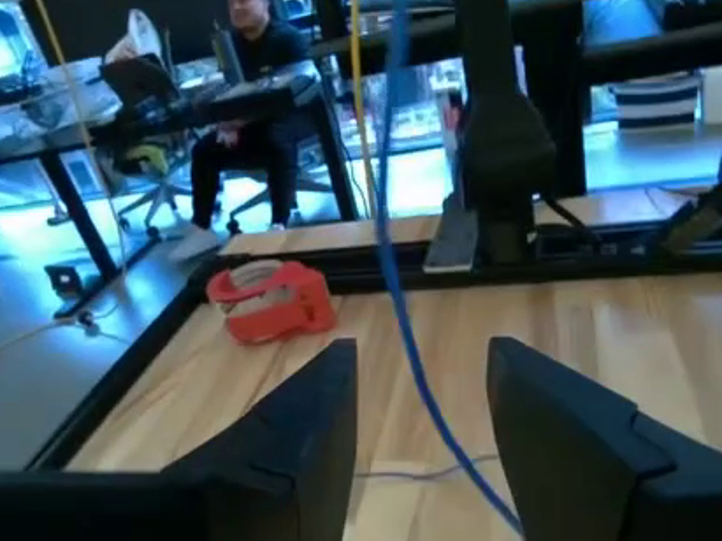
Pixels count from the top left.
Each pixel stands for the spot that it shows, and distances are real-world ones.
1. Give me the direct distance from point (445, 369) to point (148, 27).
~3.32 meters.
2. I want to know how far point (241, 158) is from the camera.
~2.60 meters.
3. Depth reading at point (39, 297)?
~3.03 meters.
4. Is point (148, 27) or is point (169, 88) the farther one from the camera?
Point (148, 27).
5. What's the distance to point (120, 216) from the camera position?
~3.54 meters.
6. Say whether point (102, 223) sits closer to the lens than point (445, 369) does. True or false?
False.
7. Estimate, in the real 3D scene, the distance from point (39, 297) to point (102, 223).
~0.58 meters.
